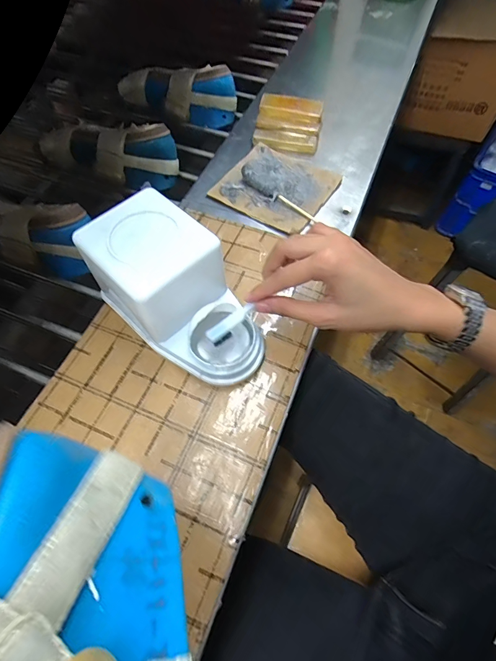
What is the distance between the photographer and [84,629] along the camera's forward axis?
121mm

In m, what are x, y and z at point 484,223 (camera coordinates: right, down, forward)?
(0.495, -0.224, 0.757)

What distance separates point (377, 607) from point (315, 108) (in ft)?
2.134

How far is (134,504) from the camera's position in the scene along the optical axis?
6.31 inches

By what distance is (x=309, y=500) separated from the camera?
55.2 cm

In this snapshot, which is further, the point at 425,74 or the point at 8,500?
the point at 425,74

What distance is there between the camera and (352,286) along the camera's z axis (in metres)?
0.285

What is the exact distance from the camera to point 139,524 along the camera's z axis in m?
0.155

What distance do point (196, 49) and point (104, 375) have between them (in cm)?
79.8

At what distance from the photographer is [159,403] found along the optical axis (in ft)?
1.163

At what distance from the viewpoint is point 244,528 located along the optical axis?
0.306 metres

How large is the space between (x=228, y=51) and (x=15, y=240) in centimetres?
66.9

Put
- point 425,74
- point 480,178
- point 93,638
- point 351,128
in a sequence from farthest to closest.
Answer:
point 480,178 > point 425,74 > point 351,128 > point 93,638

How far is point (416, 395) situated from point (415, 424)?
83.6 centimetres

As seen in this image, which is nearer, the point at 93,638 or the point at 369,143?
the point at 93,638

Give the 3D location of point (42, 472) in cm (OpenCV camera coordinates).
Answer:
(-7.7, 5.3, 13.6)

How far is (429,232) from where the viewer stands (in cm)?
156.3

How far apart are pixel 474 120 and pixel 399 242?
481 millimetres

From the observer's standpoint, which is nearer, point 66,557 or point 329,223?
point 66,557

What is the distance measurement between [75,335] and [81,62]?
2.266ft

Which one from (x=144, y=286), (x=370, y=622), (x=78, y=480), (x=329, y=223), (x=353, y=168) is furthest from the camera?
(x=353, y=168)

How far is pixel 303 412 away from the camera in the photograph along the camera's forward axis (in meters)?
0.421

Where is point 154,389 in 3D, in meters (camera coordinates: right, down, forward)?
(-0.093, 0.059, 0.362)
